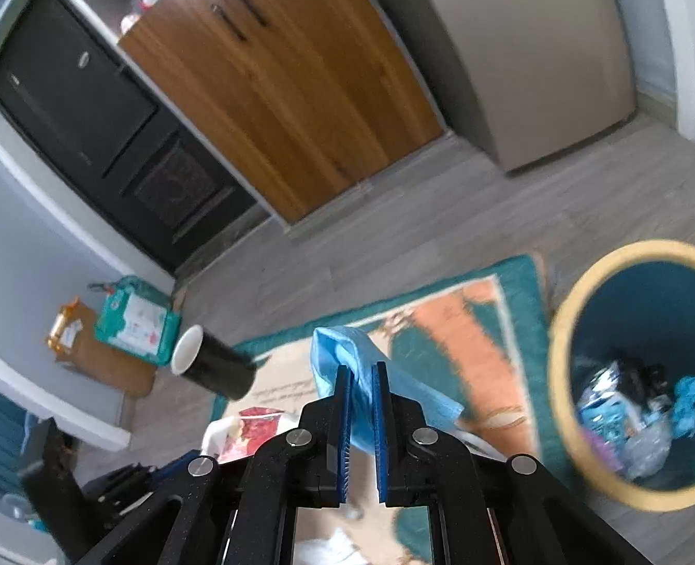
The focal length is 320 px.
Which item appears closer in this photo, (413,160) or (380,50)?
(380,50)

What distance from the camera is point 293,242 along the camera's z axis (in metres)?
1.143

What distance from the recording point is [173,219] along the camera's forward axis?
151.1 cm

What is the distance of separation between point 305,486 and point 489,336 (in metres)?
0.291

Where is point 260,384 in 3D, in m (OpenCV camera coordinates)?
(-0.136, 0.155, 0.464)

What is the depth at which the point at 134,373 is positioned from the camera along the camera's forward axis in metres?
1.133

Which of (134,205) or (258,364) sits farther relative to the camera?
(134,205)

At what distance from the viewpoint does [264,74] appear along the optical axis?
691 millimetres

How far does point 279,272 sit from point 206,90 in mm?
640

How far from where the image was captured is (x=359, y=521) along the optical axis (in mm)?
262

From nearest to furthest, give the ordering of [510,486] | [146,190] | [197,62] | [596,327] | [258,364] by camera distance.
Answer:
[510,486]
[596,327]
[258,364]
[197,62]
[146,190]

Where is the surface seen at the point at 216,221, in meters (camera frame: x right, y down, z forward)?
(-0.691, -0.325, 1.559)

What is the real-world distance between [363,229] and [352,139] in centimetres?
27.6

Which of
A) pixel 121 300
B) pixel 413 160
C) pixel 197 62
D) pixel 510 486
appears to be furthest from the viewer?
pixel 121 300

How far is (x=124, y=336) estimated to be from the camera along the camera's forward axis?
1062 millimetres

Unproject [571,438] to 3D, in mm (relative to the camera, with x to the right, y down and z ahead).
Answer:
(174, 121, 181)

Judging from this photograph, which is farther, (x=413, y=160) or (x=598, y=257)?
(x=413, y=160)

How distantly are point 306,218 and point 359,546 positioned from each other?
37.10 inches

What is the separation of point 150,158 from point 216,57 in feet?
2.874

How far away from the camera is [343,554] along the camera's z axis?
23.8 centimetres

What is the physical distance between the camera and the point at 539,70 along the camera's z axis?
1.696 feet

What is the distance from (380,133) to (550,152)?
0.487m

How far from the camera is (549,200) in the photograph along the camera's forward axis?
63.4cm
